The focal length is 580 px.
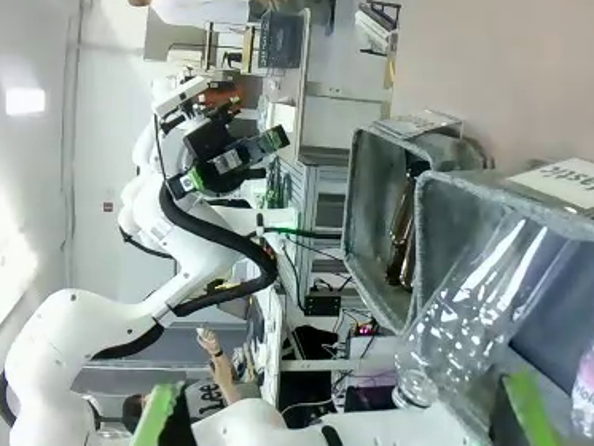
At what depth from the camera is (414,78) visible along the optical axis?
0.834m

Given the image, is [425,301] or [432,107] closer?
[425,301]

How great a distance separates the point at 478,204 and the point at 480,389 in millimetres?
182

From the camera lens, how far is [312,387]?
9.445 feet

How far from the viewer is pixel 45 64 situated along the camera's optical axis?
4.495 meters

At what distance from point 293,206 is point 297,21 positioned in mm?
728

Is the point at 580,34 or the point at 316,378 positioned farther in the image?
the point at 316,378

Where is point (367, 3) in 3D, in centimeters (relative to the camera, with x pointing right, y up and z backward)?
(36.0, 115.5, -286.3)

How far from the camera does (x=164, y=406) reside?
125 mm

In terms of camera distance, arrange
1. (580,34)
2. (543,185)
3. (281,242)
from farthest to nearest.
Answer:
(281,242) > (580,34) > (543,185)

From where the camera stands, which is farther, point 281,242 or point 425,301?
point 281,242

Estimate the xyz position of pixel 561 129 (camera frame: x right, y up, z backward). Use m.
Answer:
(0.240, 0.086, -0.481)

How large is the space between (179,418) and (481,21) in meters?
0.624

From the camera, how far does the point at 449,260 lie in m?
0.523

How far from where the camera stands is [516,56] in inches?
21.90

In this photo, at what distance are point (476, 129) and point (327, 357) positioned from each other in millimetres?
2426

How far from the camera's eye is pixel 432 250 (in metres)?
0.532

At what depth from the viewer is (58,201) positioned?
5.191 metres

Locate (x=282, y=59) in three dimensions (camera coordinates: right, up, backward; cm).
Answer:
(-5.8, 62.1, -212.9)

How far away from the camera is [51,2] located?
4448 millimetres

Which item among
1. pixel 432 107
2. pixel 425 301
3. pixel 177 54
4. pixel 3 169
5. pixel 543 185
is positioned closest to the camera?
pixel 543 185

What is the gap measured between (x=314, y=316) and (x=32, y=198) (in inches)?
121.05

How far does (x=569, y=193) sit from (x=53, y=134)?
5.228 meters
